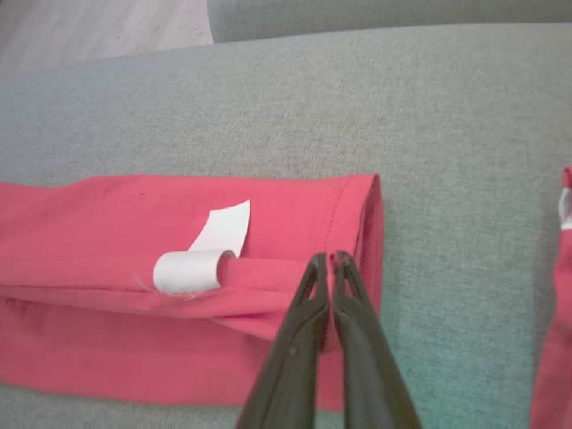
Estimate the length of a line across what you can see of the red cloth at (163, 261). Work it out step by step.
Actual span ≈ 12.5 cm
Edge pixels: (163, 177), (164, 403)
Span in the image = √((164 - 163)² + (403 - 177)²) = 226 px
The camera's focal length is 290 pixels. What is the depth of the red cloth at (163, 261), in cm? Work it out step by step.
Distance from the camera = focal length × actual span / span in the image = 290 × 12.5 / 226 = 16.0 cm
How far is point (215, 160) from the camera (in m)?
0.198
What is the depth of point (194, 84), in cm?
24.0
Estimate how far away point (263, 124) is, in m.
0.202
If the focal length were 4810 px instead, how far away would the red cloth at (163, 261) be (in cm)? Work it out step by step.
Distance from the camera = focal length × actual span / span in the image = 4810 × 12.5 / 226 = 266.0 cm
